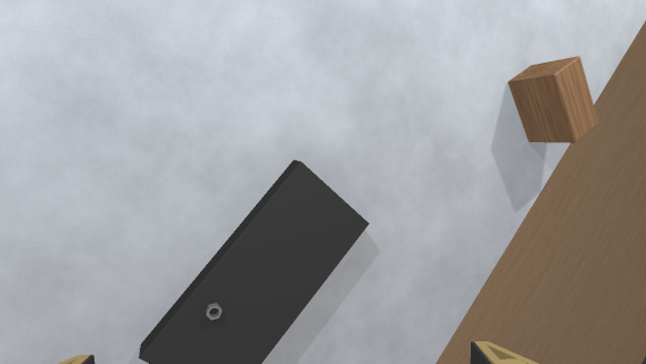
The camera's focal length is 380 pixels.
how far is it the box at [255, 284] to the nut at [214, 315]
(Unit: cm) Answer: About 3.5 centimeters.
Pixel [493, 173] is how far from the camera, in cm? Answer: That's 37.9 centimeters.
From this vantage point, how far off is the box at [255, 284], in cm? Answer: About 27.9 centimeters.
closest to cam between the nut at [214, 315] and the block at [554, 101]? Answer: the nut
